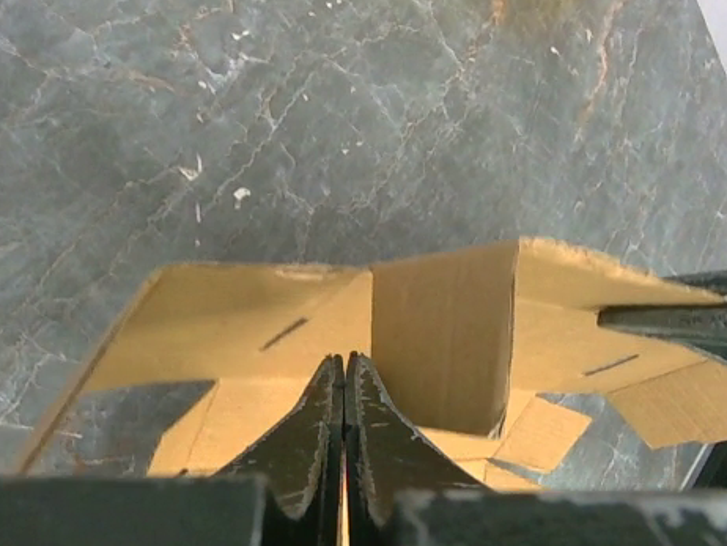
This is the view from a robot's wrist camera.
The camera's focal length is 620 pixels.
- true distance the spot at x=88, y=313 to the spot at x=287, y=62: 15 centimetres
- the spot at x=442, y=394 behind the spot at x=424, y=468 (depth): 5 centimetres
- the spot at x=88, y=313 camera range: 24 centimetres
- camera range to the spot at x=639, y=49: 50 centimetres
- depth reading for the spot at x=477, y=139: 38 centimetres
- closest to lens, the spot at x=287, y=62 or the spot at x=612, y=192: The spot at x=287, y=62
